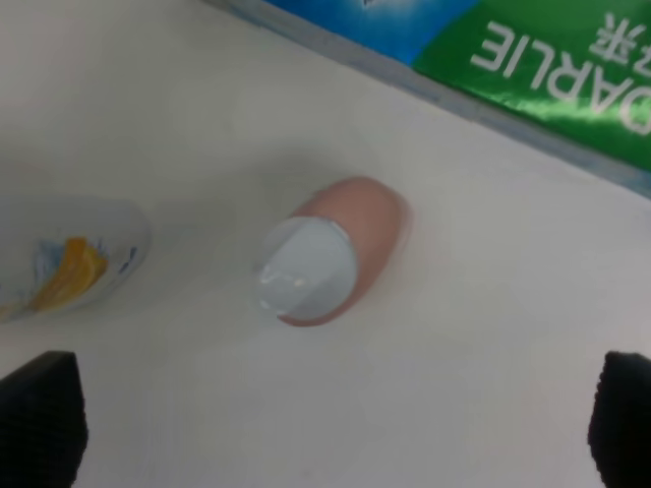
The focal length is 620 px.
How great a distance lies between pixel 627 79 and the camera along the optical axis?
205 millimetres

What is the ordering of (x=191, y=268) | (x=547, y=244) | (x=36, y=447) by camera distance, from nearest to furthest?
(x=36, y=447) → (x=547, y=244) → (x=191, y=268)

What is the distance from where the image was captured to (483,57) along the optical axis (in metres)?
0.213

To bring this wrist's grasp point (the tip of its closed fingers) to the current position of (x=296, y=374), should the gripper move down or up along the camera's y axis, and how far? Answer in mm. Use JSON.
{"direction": "down", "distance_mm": 27}

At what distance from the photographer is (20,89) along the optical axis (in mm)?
296

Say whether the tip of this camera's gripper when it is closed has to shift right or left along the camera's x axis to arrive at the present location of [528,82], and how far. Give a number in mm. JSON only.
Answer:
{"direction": "right", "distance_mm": 65}

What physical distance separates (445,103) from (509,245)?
6.4 cm

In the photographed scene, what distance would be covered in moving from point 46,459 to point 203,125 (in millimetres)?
197

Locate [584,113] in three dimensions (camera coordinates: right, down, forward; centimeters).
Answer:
(8.5, -4.4, 20.8)

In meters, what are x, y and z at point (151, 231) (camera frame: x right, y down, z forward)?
(-0.081, -0.006, 0.284)

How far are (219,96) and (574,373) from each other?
0.191 meters

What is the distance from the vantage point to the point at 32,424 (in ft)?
0.327

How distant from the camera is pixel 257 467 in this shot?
27.4 cm

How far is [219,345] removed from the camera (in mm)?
278

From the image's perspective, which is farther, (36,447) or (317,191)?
(317,191)

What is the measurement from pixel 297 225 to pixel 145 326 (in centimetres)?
15.1

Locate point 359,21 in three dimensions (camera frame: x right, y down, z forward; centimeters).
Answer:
(1.1, -7.9, 22.1)

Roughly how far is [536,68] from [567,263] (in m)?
0.083

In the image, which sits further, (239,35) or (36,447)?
(239,35)

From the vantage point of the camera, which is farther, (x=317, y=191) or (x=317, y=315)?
(x=317, y=191)

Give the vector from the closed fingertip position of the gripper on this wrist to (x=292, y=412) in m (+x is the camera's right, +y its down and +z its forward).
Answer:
(-0.018, 0.043, 0.151)

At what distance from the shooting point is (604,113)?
0.207m

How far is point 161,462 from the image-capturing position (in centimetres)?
28.2

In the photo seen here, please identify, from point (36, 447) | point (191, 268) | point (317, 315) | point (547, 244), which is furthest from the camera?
point (191, 268)

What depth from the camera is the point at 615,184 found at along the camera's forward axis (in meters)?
0.247

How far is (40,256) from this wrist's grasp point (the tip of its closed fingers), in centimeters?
13.9

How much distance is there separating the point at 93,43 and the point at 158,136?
5.5 cm
